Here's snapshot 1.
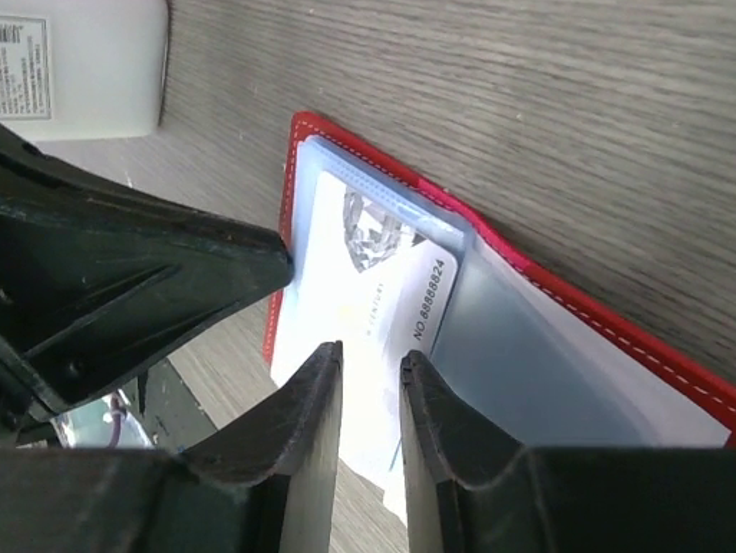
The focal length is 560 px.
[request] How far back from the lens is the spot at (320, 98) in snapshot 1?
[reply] 17.9 cm
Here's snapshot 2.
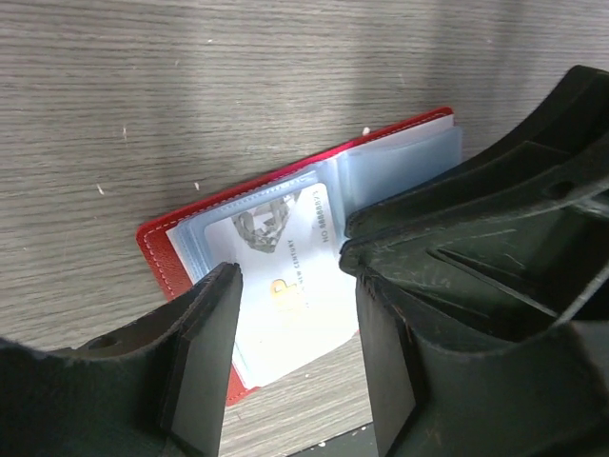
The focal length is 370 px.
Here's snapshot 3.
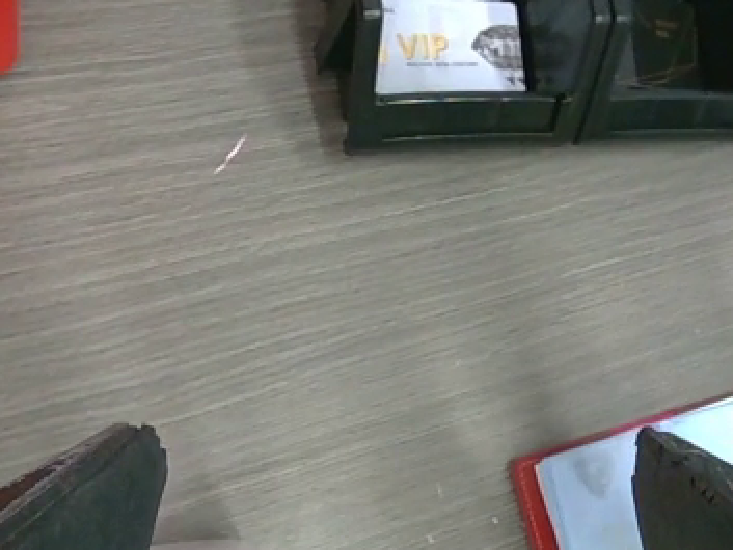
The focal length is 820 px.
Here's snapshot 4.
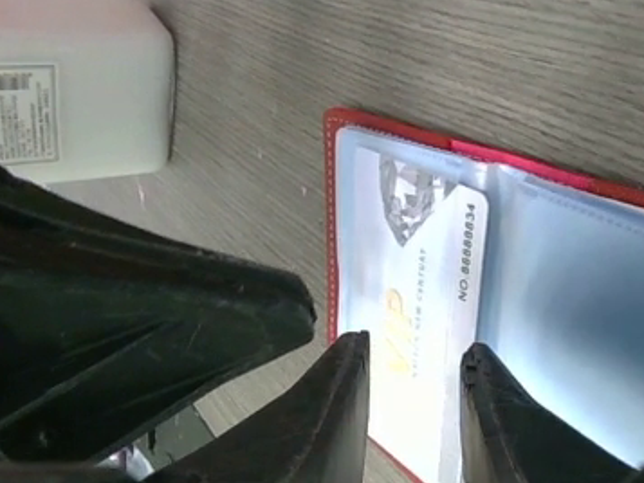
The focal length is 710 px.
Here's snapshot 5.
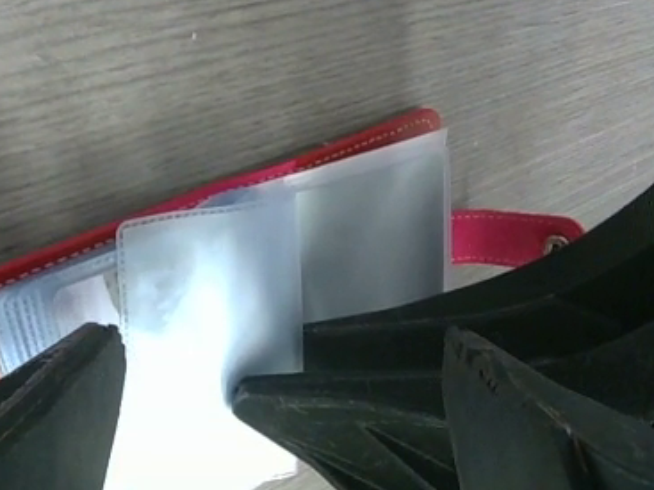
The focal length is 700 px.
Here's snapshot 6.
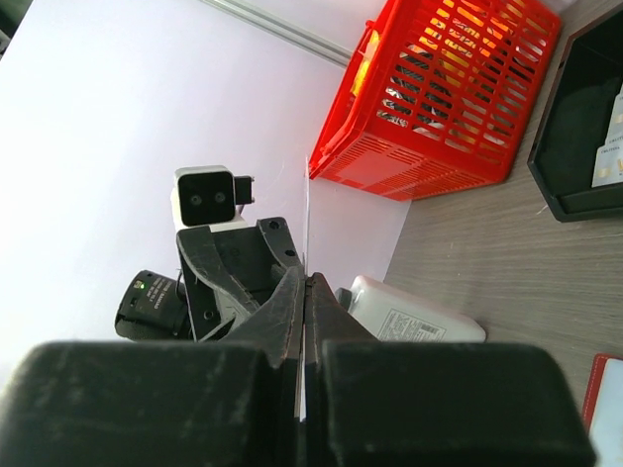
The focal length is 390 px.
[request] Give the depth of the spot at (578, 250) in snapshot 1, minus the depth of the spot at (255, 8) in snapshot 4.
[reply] -14.1 cm
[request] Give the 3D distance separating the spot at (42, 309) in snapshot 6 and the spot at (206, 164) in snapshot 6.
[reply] 43.3 cm
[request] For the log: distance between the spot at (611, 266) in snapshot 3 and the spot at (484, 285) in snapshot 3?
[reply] 7.7 cm
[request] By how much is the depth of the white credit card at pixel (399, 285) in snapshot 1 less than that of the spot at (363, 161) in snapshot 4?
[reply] 4.5 cm
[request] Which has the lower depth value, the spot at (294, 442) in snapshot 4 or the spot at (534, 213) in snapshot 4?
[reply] the spot at (294, 442) in snapshot 4
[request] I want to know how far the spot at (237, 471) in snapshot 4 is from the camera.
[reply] 7.8 cm
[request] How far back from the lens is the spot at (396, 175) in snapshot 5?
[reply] 22.1 cm
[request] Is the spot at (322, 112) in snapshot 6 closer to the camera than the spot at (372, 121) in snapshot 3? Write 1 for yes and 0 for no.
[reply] 0
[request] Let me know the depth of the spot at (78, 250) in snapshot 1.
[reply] 15.8 cm
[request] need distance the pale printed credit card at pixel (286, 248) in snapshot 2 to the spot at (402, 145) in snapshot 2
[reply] 7.4 cm
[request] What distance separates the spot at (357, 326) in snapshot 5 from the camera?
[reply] 19.7 cm
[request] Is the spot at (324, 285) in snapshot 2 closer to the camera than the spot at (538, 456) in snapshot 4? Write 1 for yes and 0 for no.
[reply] 0
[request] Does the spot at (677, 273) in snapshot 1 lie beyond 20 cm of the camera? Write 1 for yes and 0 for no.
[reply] 0
